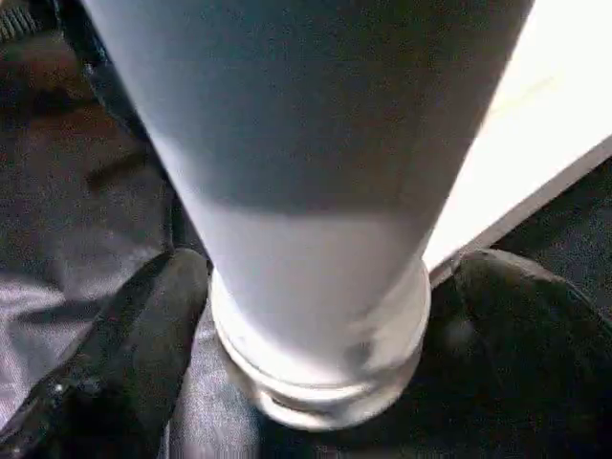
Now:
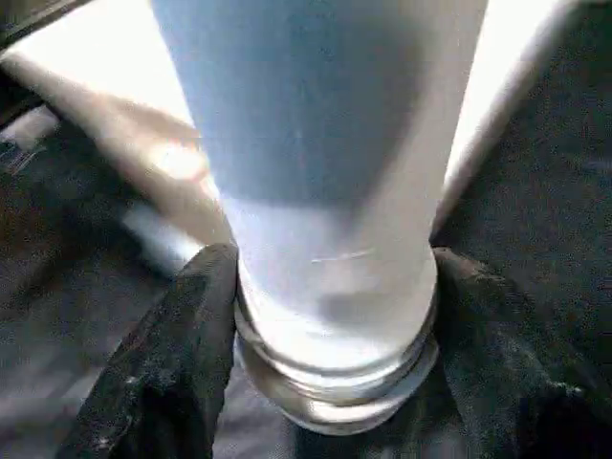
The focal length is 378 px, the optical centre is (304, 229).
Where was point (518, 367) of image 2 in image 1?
on the gripper
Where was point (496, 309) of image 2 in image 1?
on the gripper
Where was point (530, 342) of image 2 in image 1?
on the gripper
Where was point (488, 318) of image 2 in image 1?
on the gripper
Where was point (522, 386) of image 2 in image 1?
on the gripper
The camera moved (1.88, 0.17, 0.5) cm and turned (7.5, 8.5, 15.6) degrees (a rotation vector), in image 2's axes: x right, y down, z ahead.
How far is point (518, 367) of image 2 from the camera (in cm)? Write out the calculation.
In image 1: it moves with the camera, so can't triangulate
Depth ≈ 6.3 cm
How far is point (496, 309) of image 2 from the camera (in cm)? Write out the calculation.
In image 1: it moves with the camera, so can't triangulate
Depth ≈ 7.0 cm
